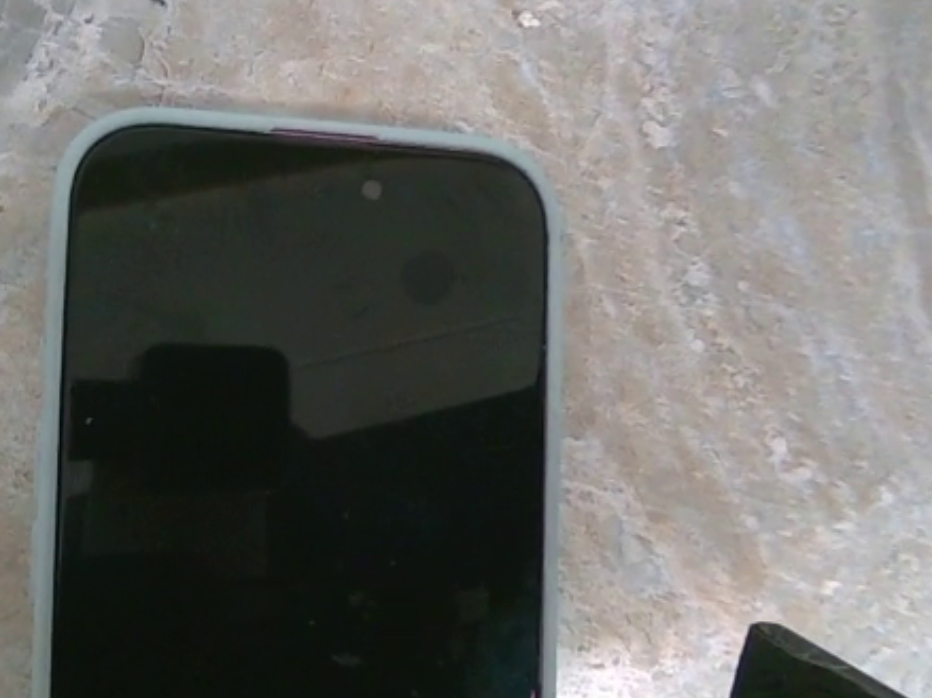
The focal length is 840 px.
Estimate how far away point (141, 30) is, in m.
0.13
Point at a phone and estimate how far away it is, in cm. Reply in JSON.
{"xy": [304, 510], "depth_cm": 11.7}
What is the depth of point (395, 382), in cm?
12.0
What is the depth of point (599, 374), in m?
0.14
